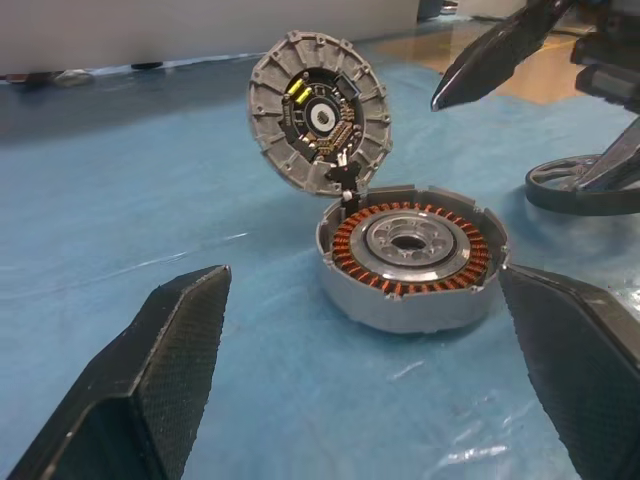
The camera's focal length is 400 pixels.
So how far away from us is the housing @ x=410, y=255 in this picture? 18.0 cm
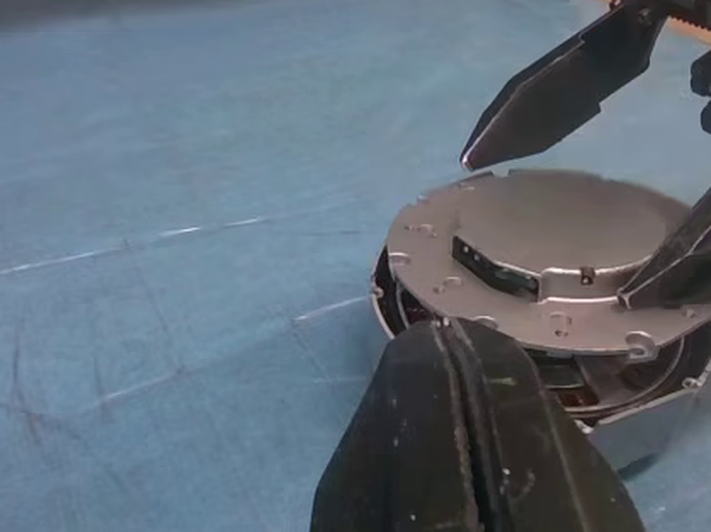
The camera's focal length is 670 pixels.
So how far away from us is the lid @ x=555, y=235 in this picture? 17.5 cm
